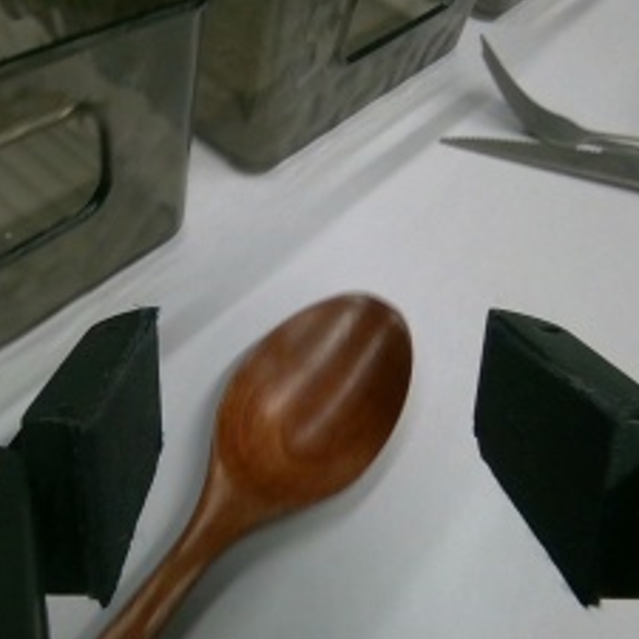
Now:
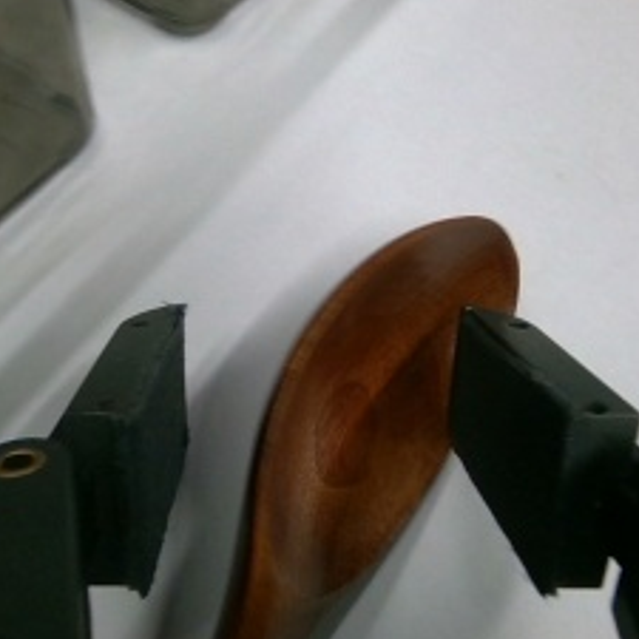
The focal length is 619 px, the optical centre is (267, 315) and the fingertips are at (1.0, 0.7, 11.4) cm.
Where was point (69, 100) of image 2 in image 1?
[169, 207]
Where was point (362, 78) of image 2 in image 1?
[367, 217]
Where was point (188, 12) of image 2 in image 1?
[253, 158]
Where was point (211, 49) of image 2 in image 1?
[266, 184]
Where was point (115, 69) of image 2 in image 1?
[200, 190]
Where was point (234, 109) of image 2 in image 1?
[277, 225]
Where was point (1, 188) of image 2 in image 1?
[118, 255]
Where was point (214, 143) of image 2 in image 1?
[261, 246]
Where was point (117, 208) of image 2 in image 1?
[190, 279]
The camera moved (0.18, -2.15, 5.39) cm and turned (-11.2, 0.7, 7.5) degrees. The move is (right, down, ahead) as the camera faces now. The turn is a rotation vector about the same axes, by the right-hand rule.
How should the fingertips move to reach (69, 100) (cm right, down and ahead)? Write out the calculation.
In image 1: (169, 207)
Lens distortion: small
Without the rotation = (169, 207) rotated by (11.2, -0.7, -7.5) degrees = (134, 92)
Disparity in x = 134 - 69 = 65 px
Pixels from centre = 134 - 267 = -133 px
Depth = (focal length * move right - pixels from centre * move ahead) / disparity = (619 * 0.18 - (-133) * 5.39) / 65 = (111.42 - (-716.87)) / 65 = 828.29 / 65 = 12.7 cm
Right of the camera = (x - centre x) * depth / focal length = (69 - 267) * 12.7 / 619 = -4.1 cm
Down from the camera = (y - centre y) * depth / focal length = (100 - 315) * 12.7 / 619 = -4.4 cm
From the fingertips = (right, down, depth) - fingertips = (-4.1, -4.4, 12.7) - (1.0, 0.7, 11.4) = (-5.1, -5.1, 1.3) cm
Would closing now pinch that exact spot? no
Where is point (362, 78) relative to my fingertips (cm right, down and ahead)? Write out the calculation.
In image 1: (367, 217)
Lens distortion: small
Without the rotation = (367, 217) rotated by (11.2, -0.7, -7.5) degrees = (342, 75)
Disparity in x = 342 - 362 = -20 px
Pixels from centre = 342 - 267 = 75 px
Depth = (focal length * move right - pixels from centre * move ahead) / disparity = (619 * 0.18 - 75 * 5.39) / (-20) = (111.42 - 404.25) / (-20) = -292.83 / (-20) = 14.6 cm
Right of the camera = (x - centre x) * depth / focal length = (362 - 267) * 14.6 / 619 = 2.2 cm
Down from the camera = (y - centre y) * depth / focal length = (78 - 315) * 14.6 / 619 = -5.6 cm
From the fingertips = (right, down, depth) - fingertips = (2.2, -5.6, 14.6) - (1.0, 0.7, 11.4) = (1.2, -6.3, 3.2) cm
Would closing now pinch that exact spot? no
